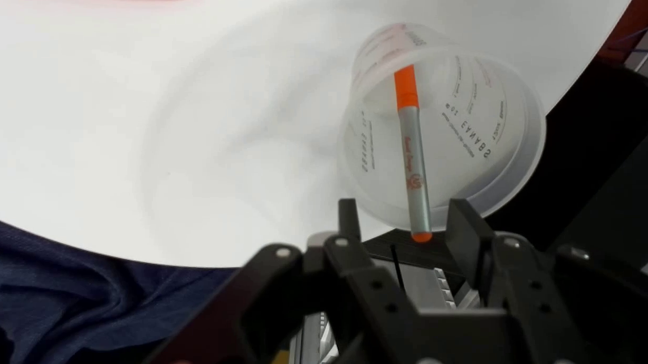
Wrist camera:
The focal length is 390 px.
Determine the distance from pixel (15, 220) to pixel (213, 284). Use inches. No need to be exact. 12in.
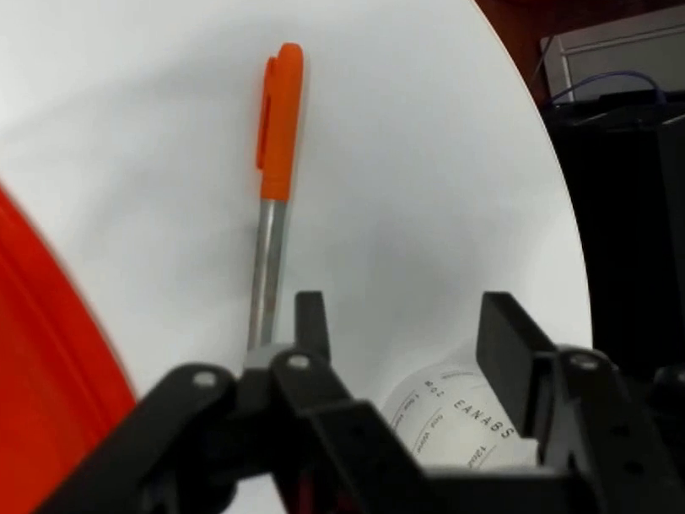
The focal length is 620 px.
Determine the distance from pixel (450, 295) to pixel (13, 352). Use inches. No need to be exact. 8in.
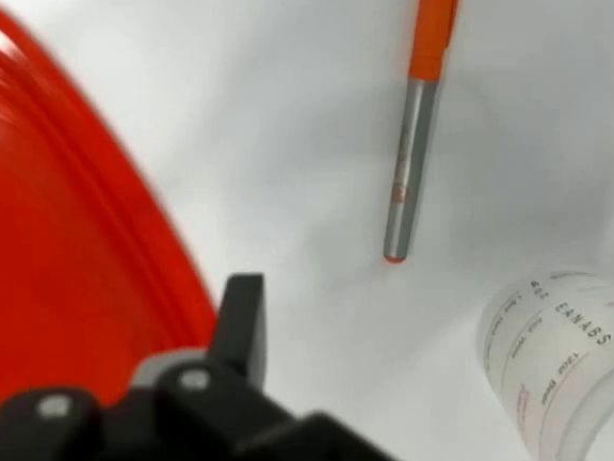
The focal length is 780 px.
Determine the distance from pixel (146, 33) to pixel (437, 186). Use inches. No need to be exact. 5in.
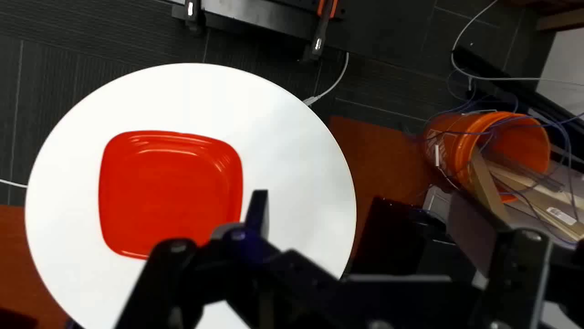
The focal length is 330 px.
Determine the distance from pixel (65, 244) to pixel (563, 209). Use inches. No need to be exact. 52in.
